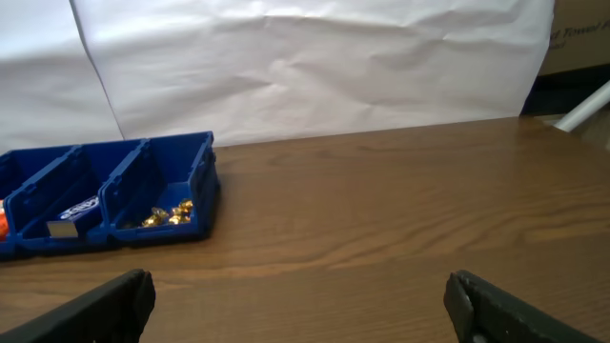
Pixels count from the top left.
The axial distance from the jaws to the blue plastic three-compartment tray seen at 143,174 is 296 millimetres.
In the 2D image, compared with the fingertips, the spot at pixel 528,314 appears lower.
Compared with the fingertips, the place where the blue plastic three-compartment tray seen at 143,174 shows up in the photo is higher.
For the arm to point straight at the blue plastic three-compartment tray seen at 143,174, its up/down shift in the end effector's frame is 128 millimetres down.
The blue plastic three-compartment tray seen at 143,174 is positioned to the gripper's left.
